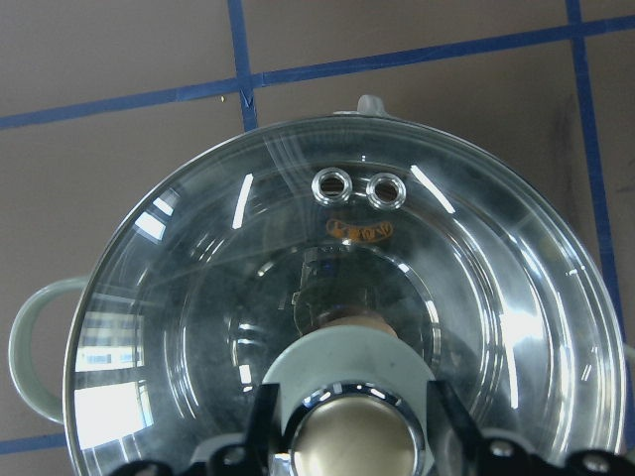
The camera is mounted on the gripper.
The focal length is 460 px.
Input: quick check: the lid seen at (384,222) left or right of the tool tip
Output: Right
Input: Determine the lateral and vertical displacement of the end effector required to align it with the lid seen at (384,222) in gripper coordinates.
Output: 0.026 m right and 0.057 m up
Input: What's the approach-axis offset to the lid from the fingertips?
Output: 0.116 m
